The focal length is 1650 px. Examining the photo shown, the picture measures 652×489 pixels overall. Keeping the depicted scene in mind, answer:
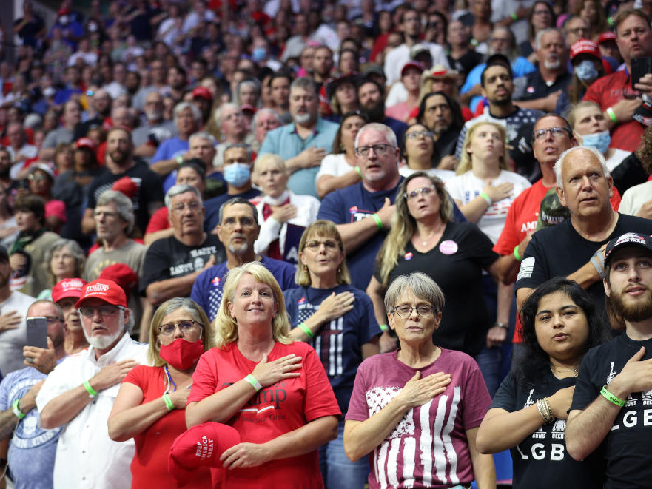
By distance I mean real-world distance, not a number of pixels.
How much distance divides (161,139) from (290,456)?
43.6 ft

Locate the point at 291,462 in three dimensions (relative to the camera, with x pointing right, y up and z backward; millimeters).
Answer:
(-158, -991, -7473)

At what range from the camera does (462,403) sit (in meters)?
7.21

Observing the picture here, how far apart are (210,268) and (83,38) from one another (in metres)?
25.3

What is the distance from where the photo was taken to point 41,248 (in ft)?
49.8

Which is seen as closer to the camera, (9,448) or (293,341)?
(293,341)

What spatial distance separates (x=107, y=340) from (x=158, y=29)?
2549 cm

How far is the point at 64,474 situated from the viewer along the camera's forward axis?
9035 millimetres

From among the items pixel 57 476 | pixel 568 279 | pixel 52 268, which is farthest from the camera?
pixel 52 268

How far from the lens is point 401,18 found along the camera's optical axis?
73.9 feet

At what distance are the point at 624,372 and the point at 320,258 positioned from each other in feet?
12.1

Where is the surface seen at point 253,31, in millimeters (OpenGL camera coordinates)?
(-1222, 3591, -27738)

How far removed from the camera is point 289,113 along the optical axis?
60.7 ft

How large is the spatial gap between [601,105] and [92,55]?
21.5 meters

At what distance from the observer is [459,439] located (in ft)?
23.5

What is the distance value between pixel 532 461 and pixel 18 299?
24.3 feet

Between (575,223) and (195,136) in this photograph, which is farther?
(195,136)

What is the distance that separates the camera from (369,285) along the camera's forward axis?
1033 centimetres

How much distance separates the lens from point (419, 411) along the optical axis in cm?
709

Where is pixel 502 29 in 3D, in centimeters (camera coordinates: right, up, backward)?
(198, 242, -1846)

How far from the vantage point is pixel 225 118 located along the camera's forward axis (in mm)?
16925

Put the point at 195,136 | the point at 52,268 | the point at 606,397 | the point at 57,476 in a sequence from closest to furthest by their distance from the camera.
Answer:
1. the point at 606,397
2. the point at 57,476
3. the point at 52,268
4. the point at 195,136

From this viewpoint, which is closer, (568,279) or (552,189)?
(568,279)
